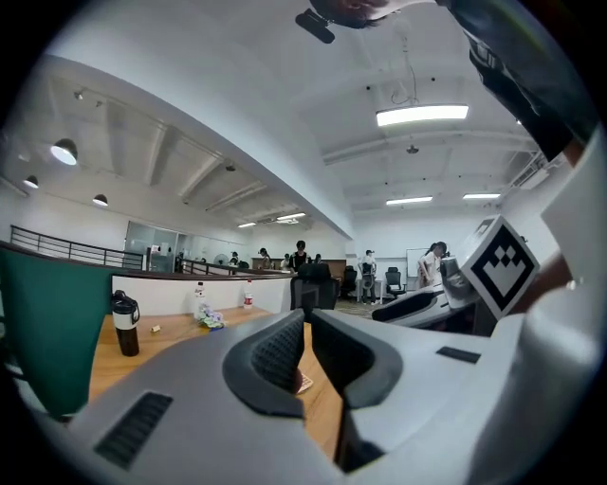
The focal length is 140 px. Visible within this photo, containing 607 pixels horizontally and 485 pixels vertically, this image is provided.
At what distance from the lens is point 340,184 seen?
3.815 metres

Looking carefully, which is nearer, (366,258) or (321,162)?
(321,162)

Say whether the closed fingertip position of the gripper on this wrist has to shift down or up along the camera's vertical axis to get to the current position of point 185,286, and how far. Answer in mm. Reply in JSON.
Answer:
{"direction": "down", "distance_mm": 215}

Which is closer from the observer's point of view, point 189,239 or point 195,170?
point 195,170

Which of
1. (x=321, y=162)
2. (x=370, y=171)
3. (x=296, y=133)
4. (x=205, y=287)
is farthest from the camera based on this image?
(x=370, y=171)

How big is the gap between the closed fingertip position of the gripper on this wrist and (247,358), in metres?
0.068

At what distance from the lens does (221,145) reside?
3.464 ft

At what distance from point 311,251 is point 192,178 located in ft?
15.839

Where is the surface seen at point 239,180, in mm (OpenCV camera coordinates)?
(-1880, -1799, 3778)

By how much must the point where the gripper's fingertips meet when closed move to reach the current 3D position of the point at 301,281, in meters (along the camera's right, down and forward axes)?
(-0.038, 0.362, 1.339)

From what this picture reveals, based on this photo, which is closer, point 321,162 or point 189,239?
point 321,162

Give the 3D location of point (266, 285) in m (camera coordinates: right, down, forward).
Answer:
(-0.347, 0.411, 1.287)

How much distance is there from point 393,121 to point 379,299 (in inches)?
180.92

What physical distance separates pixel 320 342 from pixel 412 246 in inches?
210.58

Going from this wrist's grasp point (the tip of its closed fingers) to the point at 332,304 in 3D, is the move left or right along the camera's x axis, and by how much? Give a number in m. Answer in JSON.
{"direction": "right", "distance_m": 0.249}

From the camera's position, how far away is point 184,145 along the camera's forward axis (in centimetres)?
228.5

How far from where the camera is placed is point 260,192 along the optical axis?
4333 millimetres

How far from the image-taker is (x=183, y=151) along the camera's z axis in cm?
243.8

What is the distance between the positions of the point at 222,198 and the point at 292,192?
156.28 inches

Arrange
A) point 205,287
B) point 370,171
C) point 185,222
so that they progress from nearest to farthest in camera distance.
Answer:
point 205,287 < point 370,171 < point 185,222

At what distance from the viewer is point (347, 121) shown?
6.712 feet

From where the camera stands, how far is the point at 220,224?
5.277m

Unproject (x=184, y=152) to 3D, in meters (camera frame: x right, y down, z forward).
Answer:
(-2.863, -2.140, 2.496)

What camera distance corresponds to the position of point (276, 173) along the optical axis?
63.07 inches

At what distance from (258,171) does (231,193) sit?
140.94 inches

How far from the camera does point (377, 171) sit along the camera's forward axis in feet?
10.441

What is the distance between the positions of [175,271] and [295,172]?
526.7 centimetres
